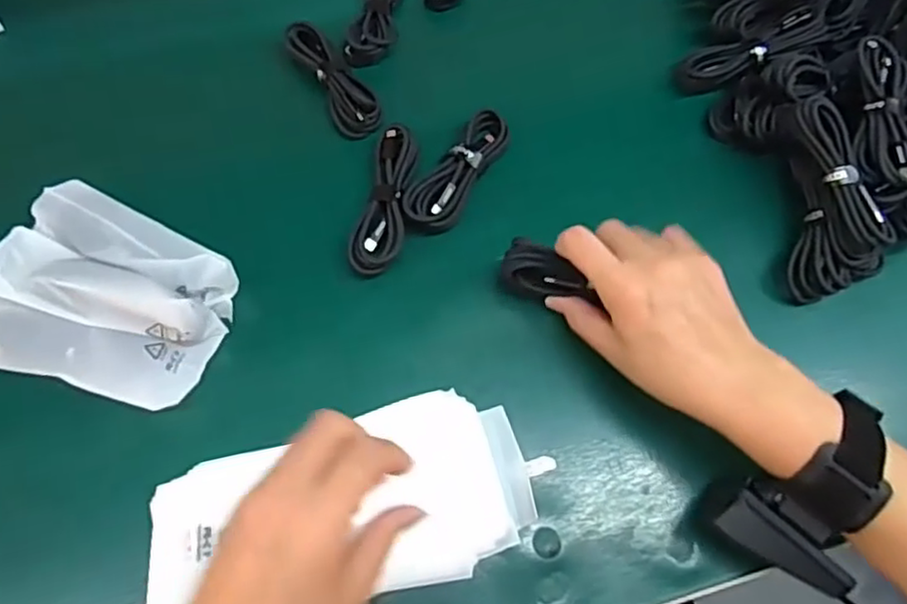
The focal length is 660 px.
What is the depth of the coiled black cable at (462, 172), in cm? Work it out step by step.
Endpoints: (506, 122), (410, 227)
Actual size ≈ 10.1 cm
Size in pixels = sqrt((506 - 410)^2 + (227 - 122)^2) = 142 px
Depth = focal length * actual size / size in pixels = 660 * 10.1 / 142 = 46.9 cm
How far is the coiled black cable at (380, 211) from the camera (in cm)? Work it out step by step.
Endpoints: (408, 130), (365, 277)
Actual size ≈ 10.6 cm
Size in pixels = sqrt((408 - 365)^2 + (277 - 130)^2) = 153 px
Depth = focal length * actual size / size in pixels = 660 * 10.6 / 153 = 45.7 cm
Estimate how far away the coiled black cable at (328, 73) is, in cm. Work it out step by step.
Endpoints: (300, 22), (370, 135)
Actual size ≈ 10.3 cm
Size in pixels = sqrt((370 - 300)^2 + (135 - 22)^2) = 133 px
Depth = focal length * actual size / size in pixels = 660 * 10.3 / 133 = 51.1 cm
